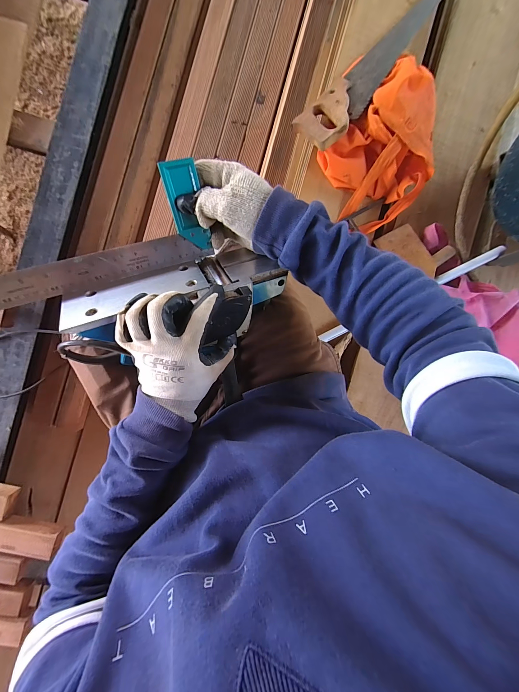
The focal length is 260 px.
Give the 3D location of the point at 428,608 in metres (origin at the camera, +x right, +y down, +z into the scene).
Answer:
(0.092, 0.143, 0.142)

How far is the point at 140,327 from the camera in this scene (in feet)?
0.867

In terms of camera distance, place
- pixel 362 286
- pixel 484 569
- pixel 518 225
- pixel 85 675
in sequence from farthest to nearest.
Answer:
pixel 518 225 > pixel 362 286 > pixel 85 675 > pixel 484 569

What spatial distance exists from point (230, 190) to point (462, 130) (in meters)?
0.678

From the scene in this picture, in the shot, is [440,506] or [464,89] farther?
[464,89]

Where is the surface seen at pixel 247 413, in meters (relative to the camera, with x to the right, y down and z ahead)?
(-0.016, 0.084, 0.324)

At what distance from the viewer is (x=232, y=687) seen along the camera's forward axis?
5.18 inches

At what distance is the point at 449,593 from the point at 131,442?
0.271 meters

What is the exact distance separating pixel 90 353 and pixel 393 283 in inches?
15.61

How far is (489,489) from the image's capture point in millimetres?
158

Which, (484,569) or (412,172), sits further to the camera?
(412,172)

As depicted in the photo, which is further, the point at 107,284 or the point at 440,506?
the point at 107,284

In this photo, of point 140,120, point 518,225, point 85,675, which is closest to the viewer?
point 85,675

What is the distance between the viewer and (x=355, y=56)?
0.577m

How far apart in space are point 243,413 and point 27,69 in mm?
2542

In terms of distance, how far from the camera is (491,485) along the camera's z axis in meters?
0.158

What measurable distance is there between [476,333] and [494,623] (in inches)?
8.60

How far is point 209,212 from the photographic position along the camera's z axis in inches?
12.07

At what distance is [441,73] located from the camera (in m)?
0.608

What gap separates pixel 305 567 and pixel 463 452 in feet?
0.453

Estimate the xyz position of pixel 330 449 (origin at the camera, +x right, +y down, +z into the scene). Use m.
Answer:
(0.070, 0.103, 0.261)

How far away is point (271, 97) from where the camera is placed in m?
0.859

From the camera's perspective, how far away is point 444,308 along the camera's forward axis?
0.875 ft
